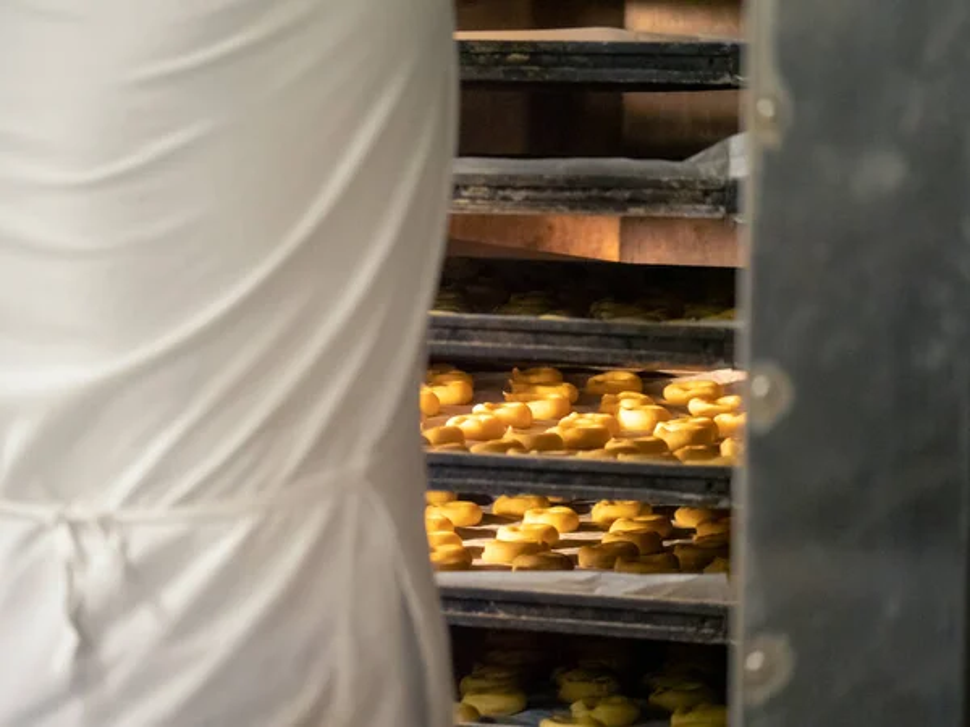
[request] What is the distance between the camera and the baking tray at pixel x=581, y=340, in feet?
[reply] 6.7
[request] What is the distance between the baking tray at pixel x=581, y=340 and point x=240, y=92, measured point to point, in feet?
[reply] 2.6
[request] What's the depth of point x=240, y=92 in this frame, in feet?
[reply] 4.4
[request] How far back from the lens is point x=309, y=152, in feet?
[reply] 4.5
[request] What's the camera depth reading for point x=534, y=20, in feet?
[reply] 7.6
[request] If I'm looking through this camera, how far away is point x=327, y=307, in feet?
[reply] 4.6
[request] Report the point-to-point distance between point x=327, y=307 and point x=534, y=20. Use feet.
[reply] 3.3
